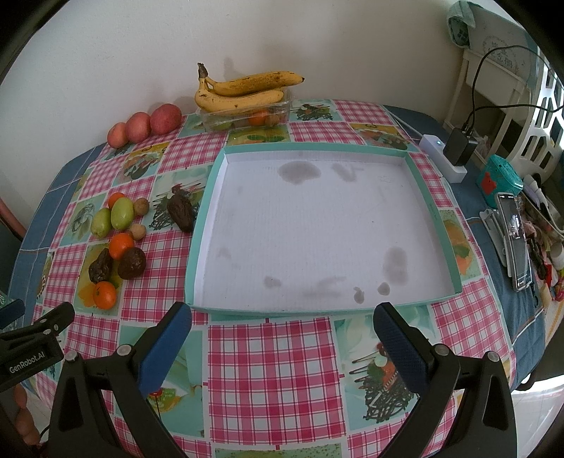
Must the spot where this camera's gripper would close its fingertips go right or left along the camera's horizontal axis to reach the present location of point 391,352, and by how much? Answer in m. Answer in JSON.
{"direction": "right", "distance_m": 0.048}

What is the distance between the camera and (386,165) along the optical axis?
30.9cm

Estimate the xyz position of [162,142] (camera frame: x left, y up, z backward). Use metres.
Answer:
(0.266, 0.223, -0.397)

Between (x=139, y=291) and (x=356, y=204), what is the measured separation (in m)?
0.30

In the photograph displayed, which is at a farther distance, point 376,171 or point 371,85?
point 371,85

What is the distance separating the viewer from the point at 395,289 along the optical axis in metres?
0.21

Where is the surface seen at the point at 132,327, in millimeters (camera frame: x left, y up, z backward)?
(177, -102, -200)

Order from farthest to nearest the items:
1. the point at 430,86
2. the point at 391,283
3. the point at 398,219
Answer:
the point at 430,86 → the point at 398,219 → the point at 391,283

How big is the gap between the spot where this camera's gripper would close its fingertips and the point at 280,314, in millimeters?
79

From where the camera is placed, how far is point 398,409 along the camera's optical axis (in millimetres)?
142

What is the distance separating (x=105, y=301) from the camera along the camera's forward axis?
196 millimetres

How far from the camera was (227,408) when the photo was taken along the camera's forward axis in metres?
0.16

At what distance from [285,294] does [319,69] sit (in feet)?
1.69

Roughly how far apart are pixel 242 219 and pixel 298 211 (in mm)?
70

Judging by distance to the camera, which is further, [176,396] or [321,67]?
[321,67]

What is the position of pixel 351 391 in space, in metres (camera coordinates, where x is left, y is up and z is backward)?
(-0.066, -0.140, -0.161)

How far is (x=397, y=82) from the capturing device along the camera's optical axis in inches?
15.87

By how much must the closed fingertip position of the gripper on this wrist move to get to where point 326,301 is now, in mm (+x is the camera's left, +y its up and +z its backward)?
(-45, -25, -83)

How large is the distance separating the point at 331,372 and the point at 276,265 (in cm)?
12.6

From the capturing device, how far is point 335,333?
19.6cm

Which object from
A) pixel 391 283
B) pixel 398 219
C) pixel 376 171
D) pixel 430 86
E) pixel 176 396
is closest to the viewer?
pixel 176 396

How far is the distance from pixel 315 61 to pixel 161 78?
389 mm

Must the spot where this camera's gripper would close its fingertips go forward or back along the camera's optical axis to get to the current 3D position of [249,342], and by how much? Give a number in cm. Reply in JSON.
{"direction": "forward", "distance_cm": 6.7}

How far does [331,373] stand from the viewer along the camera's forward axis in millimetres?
173

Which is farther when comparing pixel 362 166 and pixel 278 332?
pixel 362 166

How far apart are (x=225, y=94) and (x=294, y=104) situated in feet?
0.59

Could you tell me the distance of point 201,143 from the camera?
1.215ft
